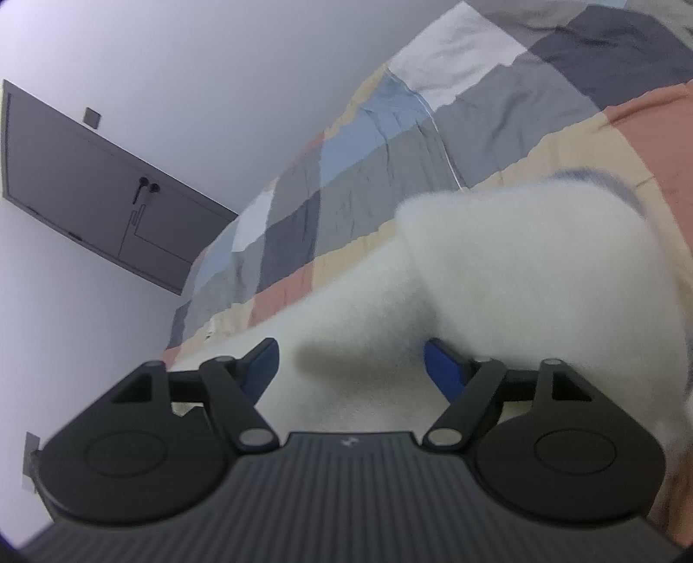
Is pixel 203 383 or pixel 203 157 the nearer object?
pixel 203 383

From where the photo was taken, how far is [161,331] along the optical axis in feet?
6.386

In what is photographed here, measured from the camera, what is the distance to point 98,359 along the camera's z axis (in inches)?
59.59

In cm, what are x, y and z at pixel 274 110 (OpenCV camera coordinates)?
(-29.9, -62.3, 108.6)

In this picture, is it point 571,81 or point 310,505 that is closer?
point 310,505

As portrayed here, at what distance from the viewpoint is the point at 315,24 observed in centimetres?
81.4

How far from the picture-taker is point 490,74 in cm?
32.3

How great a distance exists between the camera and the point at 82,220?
60.14 inches

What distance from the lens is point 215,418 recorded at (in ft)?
0.216

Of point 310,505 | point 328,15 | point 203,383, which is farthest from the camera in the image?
point 328,15

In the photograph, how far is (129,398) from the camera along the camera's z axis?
6.8 cm

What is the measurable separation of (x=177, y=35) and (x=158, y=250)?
137.6cm

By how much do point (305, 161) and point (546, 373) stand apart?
25.26 inches

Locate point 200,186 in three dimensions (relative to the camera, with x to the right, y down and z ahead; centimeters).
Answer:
(-73.3, -42.6, 138.6)

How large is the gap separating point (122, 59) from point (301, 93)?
78.4 cm

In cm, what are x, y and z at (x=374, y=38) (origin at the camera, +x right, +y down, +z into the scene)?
(7.1, -78.1, 85.9)

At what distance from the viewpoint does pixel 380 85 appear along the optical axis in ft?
1.566

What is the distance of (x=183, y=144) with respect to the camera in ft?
3.912

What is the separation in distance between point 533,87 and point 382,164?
229 millimetres

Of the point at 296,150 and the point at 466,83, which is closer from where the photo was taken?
the point at 466,83

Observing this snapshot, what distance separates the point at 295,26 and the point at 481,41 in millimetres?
787

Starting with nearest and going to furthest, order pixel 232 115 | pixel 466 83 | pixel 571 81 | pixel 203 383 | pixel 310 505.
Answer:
pixel 310 505, pixel 203 383, pixel 571 81, pixel 466 83, pixel 232 115

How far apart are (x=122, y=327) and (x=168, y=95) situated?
1527mm
